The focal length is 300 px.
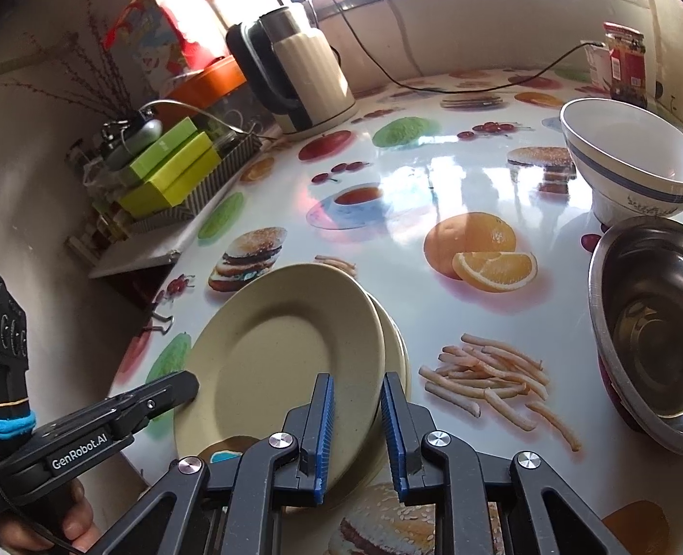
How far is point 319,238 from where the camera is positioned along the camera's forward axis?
0.844ft

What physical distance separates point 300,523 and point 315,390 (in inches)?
3.37

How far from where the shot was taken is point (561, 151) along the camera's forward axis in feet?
0.692

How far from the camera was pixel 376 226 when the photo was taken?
23.7 cm

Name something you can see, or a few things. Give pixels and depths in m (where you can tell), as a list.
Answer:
- steel bowl (668, 324)
- electric kettle (300, 72): 0.377 m
- red jar (625, 57)
- beige plate (275, 358): 0.158 m

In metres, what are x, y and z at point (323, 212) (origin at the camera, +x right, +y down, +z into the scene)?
(-0.018, -0.063, 0.282)

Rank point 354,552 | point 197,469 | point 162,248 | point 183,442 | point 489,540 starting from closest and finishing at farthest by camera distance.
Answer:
point 489,540
point 197,469
point 354,552
point 183,442
point 162,248

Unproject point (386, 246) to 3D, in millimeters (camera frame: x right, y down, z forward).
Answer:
(33, -23, 218)

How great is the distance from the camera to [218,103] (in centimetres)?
51.6

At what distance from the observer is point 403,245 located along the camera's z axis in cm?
21.2

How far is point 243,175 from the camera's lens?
459 millimetres

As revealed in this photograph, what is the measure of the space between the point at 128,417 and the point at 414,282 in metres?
0.183

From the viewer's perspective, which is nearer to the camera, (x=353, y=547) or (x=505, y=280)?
(x=353, y=547)

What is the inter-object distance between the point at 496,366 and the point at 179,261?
0.393 m

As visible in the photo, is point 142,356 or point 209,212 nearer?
point 142,356

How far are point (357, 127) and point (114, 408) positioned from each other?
43.3cm

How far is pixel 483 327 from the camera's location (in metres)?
0.147

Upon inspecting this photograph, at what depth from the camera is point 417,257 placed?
19.9 centimetres
